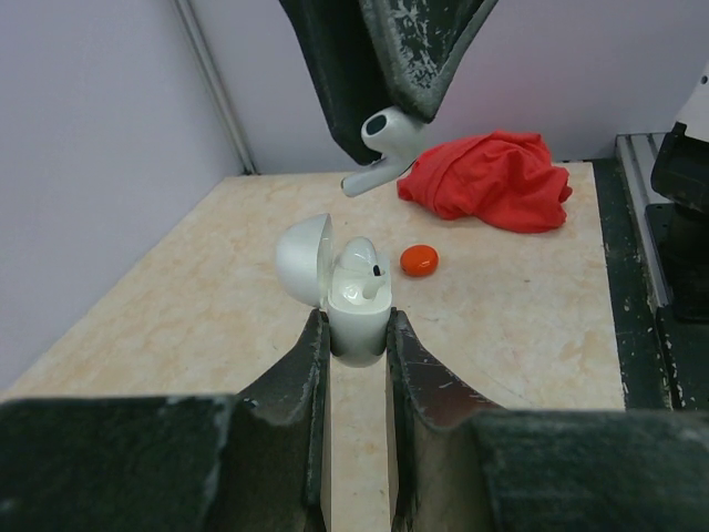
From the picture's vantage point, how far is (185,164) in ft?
2.706

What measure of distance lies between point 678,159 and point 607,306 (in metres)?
0.156

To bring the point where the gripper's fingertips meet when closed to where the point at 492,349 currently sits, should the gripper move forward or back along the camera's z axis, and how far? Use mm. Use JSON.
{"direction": "forward", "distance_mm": 293}

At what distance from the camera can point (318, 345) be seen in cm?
11.2

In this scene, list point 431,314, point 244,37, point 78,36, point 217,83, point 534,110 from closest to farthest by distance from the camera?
point 431,314 < point 78,36 < point 534,110 < point 244,37 < point 217,83

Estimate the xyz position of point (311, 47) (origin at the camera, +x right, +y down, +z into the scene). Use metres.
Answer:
(-0.013, -0.057, 0.112)

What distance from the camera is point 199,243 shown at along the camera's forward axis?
0.736 metres

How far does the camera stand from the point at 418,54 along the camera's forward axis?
0.099 m

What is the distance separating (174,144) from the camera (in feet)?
2.610

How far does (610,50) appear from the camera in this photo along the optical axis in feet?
2.072

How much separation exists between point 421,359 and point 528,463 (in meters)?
0.072

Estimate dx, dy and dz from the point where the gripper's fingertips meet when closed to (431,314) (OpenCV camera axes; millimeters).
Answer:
(81, 35, 348)

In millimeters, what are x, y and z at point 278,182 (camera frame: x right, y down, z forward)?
(-160, -166, 850)

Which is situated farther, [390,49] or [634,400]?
[634,400]

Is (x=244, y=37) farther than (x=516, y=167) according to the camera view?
Yes

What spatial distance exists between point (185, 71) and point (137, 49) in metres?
0.106

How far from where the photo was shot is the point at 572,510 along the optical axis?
3.0cm

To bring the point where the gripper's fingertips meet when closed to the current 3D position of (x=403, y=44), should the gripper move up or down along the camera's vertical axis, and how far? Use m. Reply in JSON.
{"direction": "up", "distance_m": 0.069}

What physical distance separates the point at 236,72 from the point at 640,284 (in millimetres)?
774

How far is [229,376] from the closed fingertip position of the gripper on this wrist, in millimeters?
385

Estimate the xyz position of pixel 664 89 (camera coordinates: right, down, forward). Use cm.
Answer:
(45.7, -26.7, 64.4)

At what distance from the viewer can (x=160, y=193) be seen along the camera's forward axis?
0.772 metres

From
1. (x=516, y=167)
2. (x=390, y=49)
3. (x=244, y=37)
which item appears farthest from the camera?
(x=244, y=37)

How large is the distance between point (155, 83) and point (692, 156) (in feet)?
2.565

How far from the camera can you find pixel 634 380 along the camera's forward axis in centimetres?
39.4

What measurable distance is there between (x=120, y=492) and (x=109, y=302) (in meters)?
0.726
